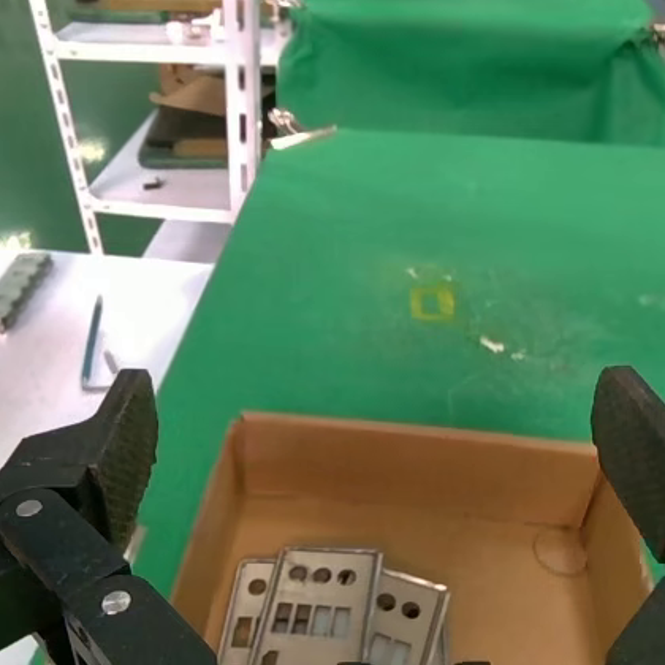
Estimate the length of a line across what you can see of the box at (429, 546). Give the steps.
True size ≈ 18.8 cm
Opposite edges: (195, 526), (646, 566)
Size in the image = √((646 - 195)² + (566 - 526)²) = 453 px
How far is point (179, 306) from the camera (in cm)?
66.4
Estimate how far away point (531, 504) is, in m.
0.336
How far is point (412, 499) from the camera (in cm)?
34.5
